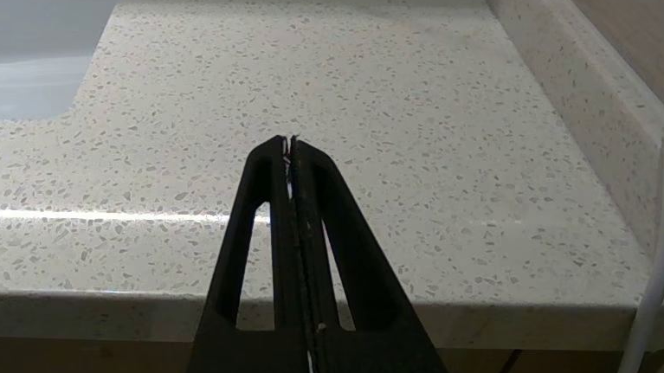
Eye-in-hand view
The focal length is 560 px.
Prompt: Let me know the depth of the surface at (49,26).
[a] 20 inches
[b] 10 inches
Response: a

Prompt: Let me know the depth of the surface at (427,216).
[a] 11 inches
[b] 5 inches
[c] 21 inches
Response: a

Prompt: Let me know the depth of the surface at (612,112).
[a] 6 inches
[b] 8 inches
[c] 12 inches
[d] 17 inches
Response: c

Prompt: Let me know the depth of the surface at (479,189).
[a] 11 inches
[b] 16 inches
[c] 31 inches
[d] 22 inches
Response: a

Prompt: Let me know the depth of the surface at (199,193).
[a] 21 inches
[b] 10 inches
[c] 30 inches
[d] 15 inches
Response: b

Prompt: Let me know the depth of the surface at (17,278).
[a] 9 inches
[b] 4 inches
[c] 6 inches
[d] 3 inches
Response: a

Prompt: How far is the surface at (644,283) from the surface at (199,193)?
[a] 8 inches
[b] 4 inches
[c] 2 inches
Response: a

